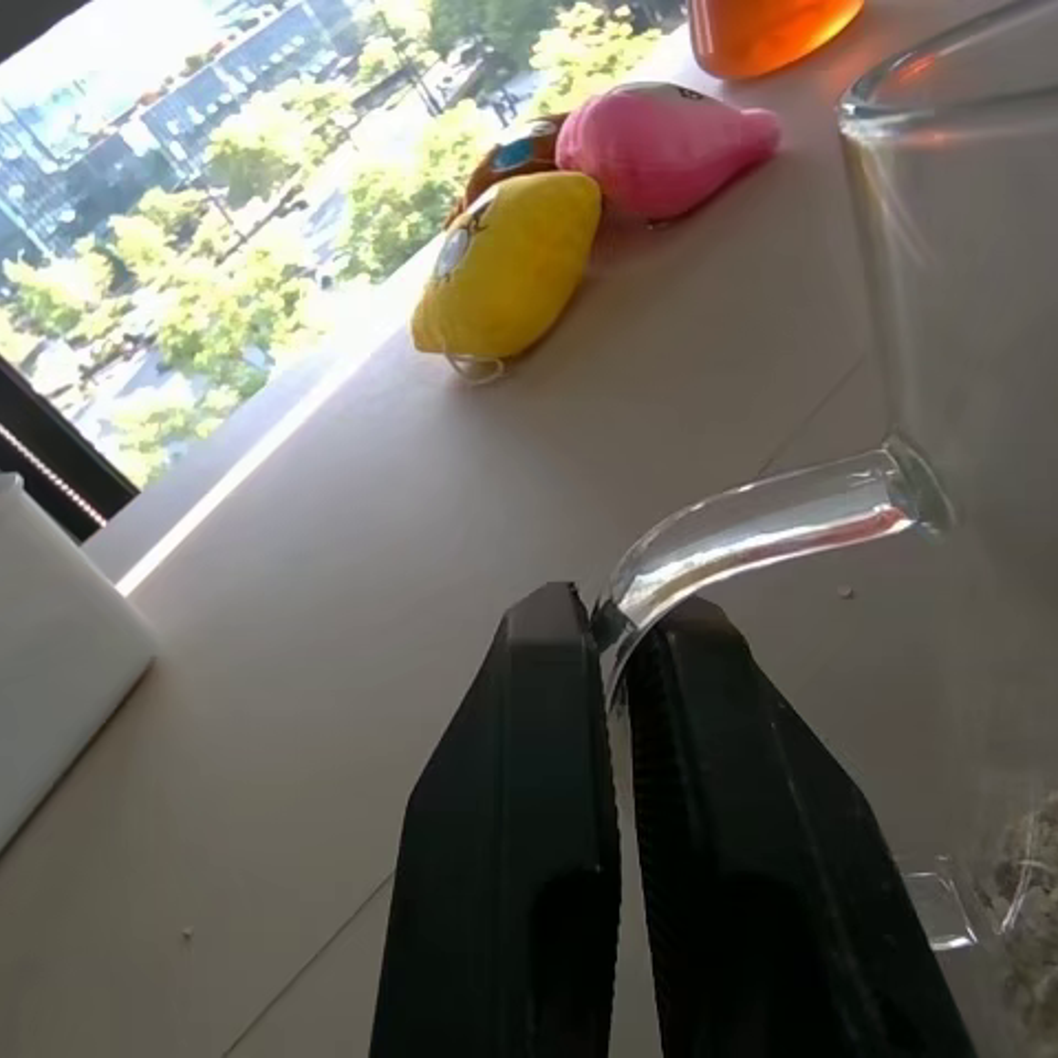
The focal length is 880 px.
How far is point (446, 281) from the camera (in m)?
0.373
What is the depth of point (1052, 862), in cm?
12.4
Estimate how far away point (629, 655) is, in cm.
8.5
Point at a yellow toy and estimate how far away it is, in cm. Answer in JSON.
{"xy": [514, 258], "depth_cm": 37.0}
